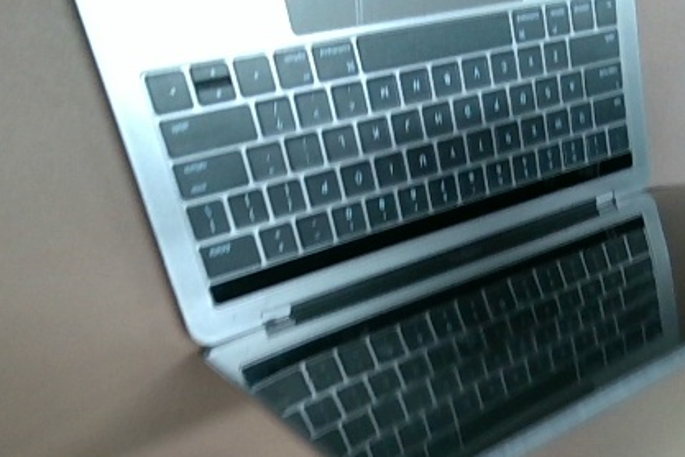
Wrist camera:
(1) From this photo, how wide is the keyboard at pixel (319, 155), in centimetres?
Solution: About 10.2 cm
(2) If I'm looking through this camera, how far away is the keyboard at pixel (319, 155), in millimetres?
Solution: About 307 mm
